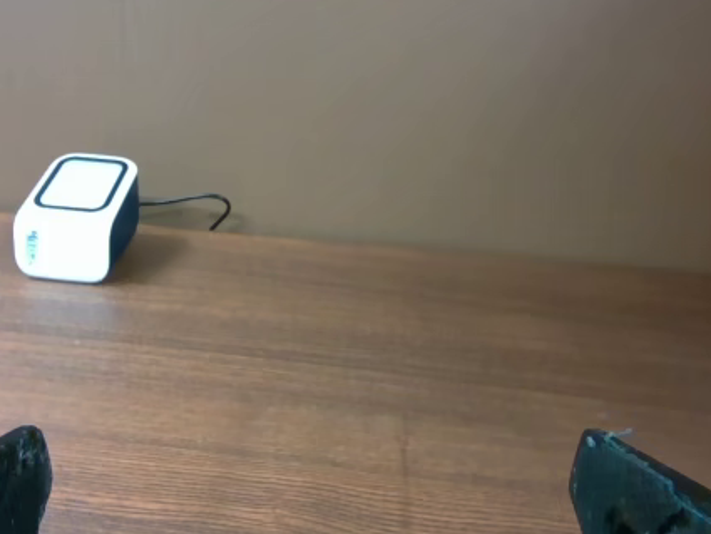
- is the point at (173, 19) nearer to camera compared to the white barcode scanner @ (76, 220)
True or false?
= false
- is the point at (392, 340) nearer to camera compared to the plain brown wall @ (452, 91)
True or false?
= true
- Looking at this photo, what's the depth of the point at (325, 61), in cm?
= 56.4
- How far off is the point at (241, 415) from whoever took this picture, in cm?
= 36.1
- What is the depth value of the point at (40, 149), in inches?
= 23.2
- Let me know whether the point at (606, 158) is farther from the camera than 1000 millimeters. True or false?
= false
